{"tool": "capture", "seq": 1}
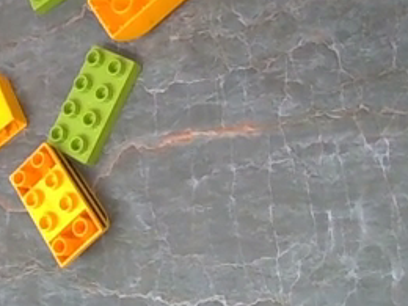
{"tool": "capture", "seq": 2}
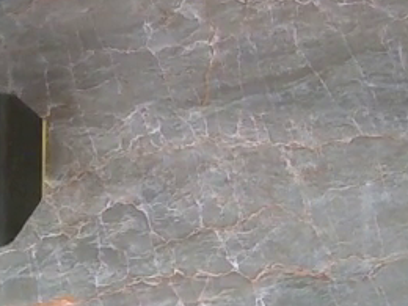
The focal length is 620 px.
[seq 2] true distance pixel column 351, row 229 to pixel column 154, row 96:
106 millimetres.
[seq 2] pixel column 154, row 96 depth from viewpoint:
298 millimetres.
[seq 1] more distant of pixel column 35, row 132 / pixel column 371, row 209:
Pixel column 35, row 132.
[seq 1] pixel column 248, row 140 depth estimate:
316 millimetres.
